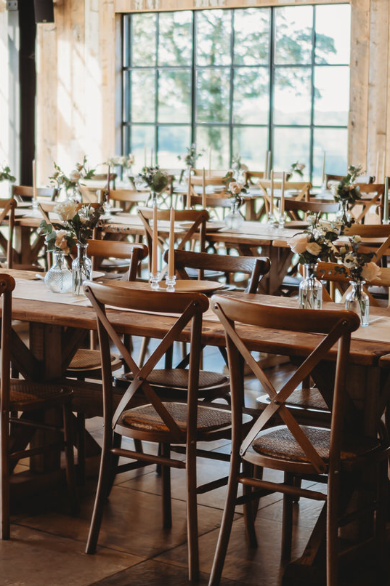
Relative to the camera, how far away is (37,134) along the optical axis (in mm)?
13483

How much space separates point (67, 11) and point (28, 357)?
30.1 ft

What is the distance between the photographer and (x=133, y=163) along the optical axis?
11866 millimetres

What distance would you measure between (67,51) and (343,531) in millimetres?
9858

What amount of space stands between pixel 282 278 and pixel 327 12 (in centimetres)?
458

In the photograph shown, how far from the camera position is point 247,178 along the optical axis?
1082cm

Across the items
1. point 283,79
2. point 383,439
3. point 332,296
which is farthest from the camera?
point 283,79

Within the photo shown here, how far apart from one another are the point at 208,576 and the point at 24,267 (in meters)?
3.15

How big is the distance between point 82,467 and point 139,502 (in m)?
0.29

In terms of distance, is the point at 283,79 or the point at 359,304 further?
the point at 283,79

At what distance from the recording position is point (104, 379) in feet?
13.4

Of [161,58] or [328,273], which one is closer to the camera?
[328,273]

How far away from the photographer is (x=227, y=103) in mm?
12469

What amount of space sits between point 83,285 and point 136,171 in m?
7.55

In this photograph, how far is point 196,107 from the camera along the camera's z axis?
41.6ft

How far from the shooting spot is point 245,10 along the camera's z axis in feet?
40.1

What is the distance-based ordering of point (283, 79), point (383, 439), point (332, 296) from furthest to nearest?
point (283, 79) → point (332, 296) → point (383, 439)

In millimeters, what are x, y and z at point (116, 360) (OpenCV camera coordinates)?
(-422, 364, 6178)

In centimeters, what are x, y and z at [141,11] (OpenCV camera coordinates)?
(-60, -315, 1280)

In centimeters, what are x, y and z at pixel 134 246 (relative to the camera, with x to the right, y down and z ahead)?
(-30, -23, 572)

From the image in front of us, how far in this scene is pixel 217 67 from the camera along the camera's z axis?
12.5m

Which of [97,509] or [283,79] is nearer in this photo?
[97,509]

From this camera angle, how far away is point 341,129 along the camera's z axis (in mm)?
11844
